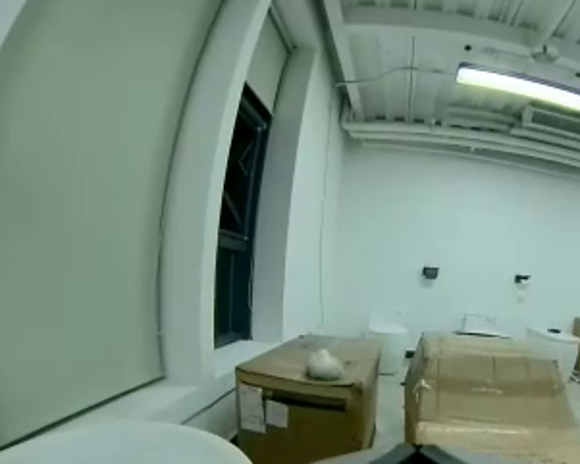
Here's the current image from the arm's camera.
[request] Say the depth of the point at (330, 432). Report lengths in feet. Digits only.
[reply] 2.6
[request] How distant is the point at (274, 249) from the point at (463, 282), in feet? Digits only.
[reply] 6.9
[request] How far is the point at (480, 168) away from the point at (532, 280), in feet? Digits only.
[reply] 4.7
